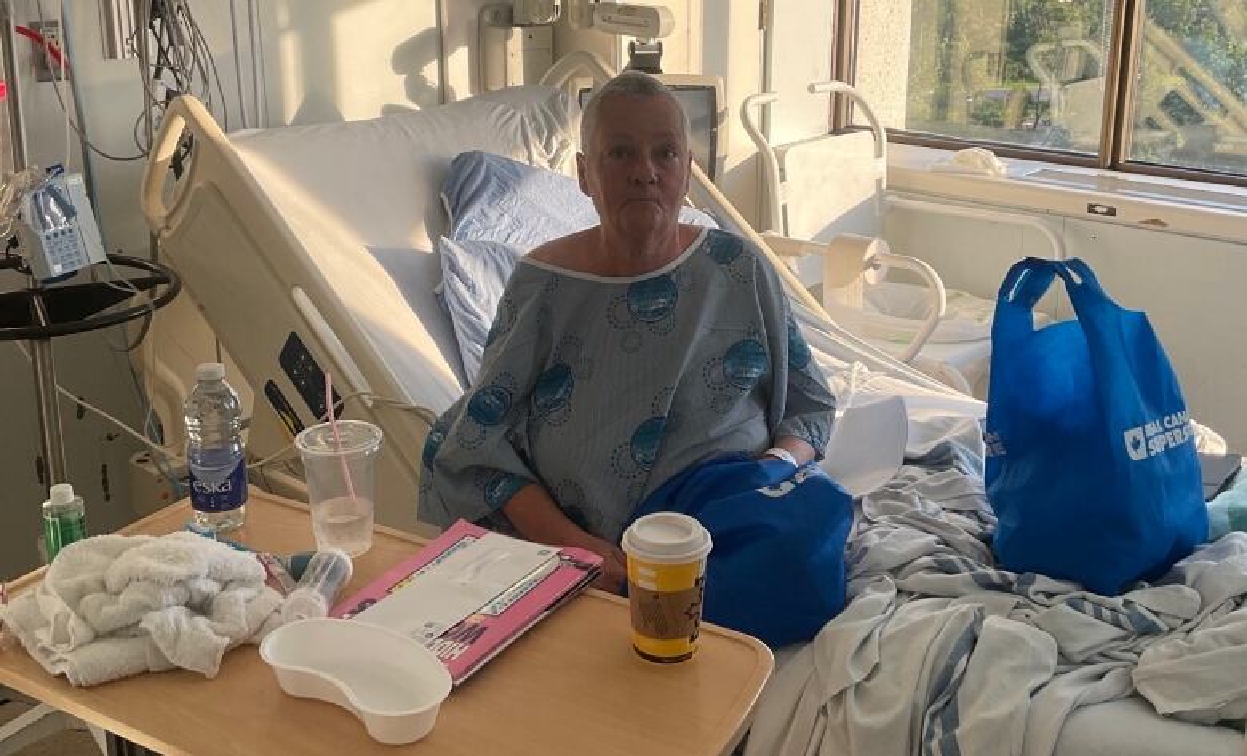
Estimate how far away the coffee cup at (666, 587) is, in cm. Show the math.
Edge pixels: (666, 512), (666, 663)
Actual size: about 13.8 cm
Size in pixels = 663 - 512 = 151 px
Focal length: about 1330 px
Distance from the camera = focal length * actual size / size in pixels = 1330 * 13.8 / 151 = 121.5 cm
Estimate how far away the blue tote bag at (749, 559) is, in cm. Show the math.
Edge pixels: (635, 518), (853, 518)
Actual size: about 27.2 cm
Size in pixels = 853 - 635 = 218 px
Distance from the camera = focal length * actual size / size in pixels = 1330 * 27.2 / 218 = 165.9 cm
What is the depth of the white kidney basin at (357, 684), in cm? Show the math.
Edge pixels: (266, 636), (435, 725)
Actual size: about 16.8 cm
Size in pixels = sqrt((435 - 266)^2 + (725 - 636)^2) = 191 px
Distance from the camera = focal length * actual size / size in pixels = 1330 * 16.8 / 191 = 117.0 cm
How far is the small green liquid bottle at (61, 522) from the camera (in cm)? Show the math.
Edge pixels: (52, 485), (56, 556)
Actual size: about 7.7 cm
Size in pixels = sqrt((56 - 52)^2 + (556 - 485)^2) = 71 px
Distance from the camera = focal length * actual size / size in pixels = 1330 * 7.7 / 71 = 144.2 cm
